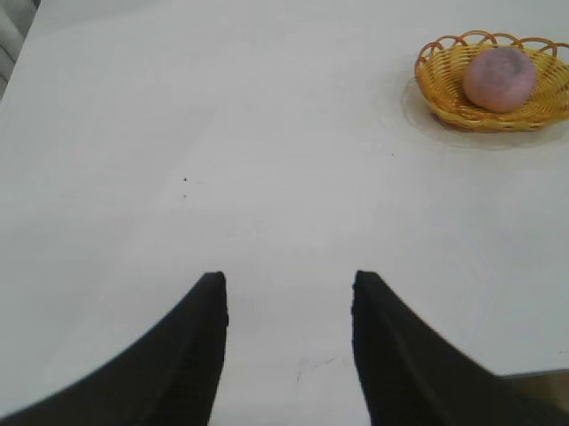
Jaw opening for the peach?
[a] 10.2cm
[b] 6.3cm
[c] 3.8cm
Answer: b
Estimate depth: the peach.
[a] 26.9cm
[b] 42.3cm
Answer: b
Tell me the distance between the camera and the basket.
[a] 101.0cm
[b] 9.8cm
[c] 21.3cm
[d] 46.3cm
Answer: d
